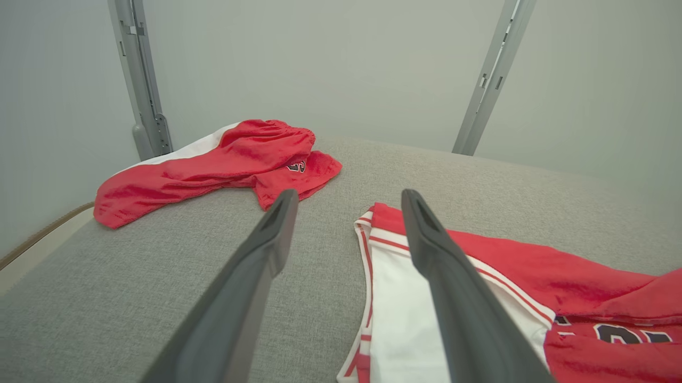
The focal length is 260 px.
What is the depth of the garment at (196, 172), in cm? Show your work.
Physical span ≈ 28.7 cm
Edge pixels: (103, 184), (330, 156)
Span in pixels = √((330 - 103)² + (184 - 156)²) = 229 px
Depth = focal length · physical span / span in pixels = 260 · 28.7 / 229 = 32.6 cm
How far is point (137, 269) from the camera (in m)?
0.223
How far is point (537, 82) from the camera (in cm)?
72.3
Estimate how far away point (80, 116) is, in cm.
54.5
